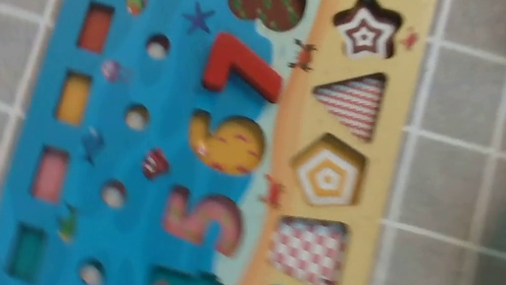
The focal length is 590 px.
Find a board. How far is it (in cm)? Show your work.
Pixel: (173, 278)
Opposite edges: (10, 168), (373, 252)
Size in pixels = √((373 − 10)² + (252 − 168)²) = 373 px
Actual size ≈ 18.4 cm
Depth = focal length × actual size / size in pixels = 590 × 18.4 / 373 = 29.1 cm
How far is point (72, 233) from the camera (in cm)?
29.1
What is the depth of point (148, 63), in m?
0.306
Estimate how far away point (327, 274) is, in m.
0.284
